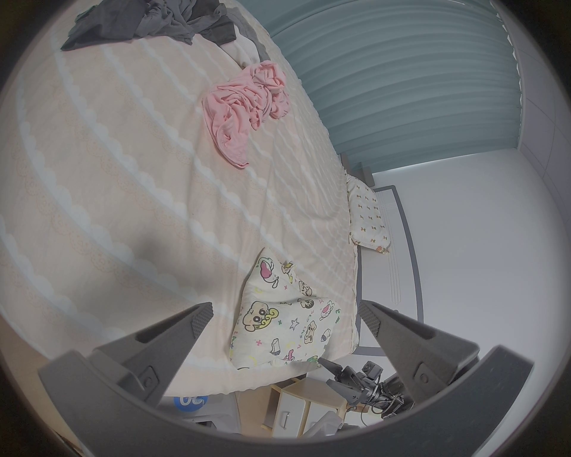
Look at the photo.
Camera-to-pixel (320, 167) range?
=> 27.1 inches
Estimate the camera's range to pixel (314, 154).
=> 25.5 inches
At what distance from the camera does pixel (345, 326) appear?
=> 26.6 inches
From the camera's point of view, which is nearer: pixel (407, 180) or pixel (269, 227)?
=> pixel (269, 227)
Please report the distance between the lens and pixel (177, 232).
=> 6.3 inches
